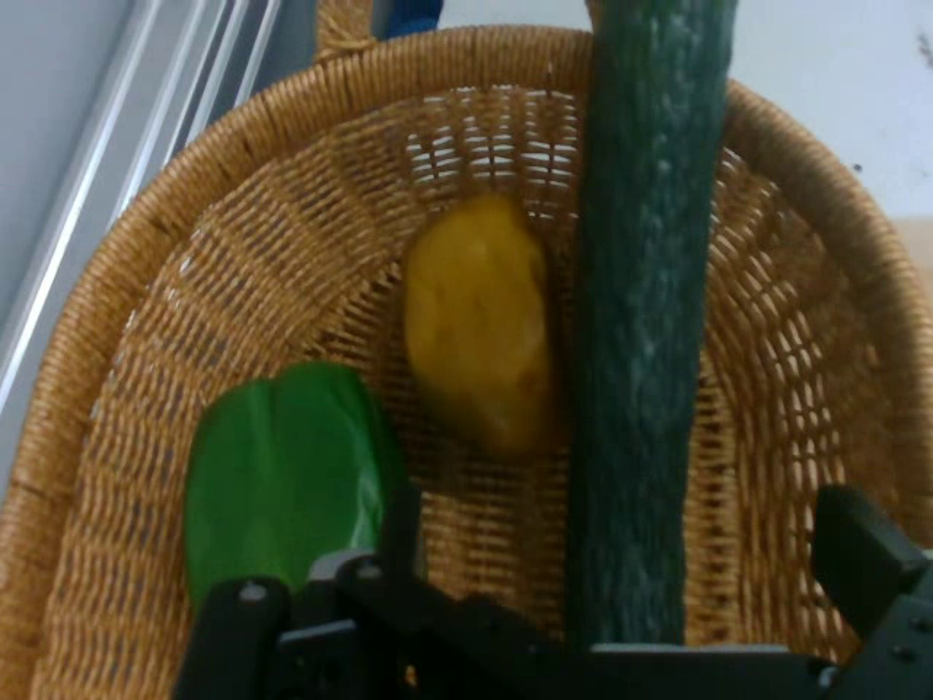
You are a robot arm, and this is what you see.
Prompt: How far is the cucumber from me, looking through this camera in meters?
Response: Roughly 0.238 metres from the viewpoint.

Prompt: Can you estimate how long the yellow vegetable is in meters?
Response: Best guess, 0.088 metres.

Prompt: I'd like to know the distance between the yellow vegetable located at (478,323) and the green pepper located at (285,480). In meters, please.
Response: About 0.077 metres apart.

